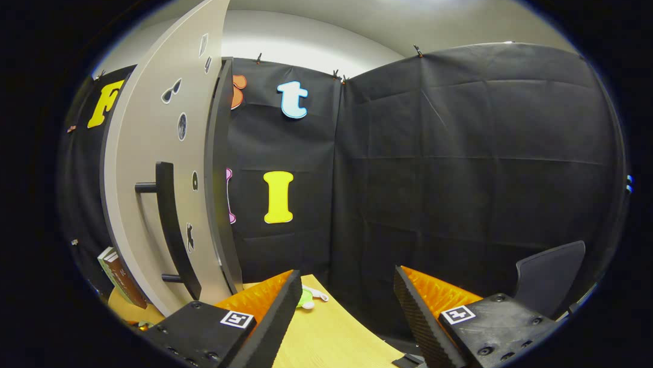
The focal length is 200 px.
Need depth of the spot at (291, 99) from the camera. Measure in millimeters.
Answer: Approximately 981 mm
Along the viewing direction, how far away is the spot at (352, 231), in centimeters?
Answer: Approximately 104.6 cm
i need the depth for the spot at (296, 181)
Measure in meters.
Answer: Approximately 1.044 m
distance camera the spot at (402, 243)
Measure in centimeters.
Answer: Approximately 78.7 cm
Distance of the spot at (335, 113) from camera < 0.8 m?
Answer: Nope
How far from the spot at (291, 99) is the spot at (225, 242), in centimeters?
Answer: Approximately 89.3 cm
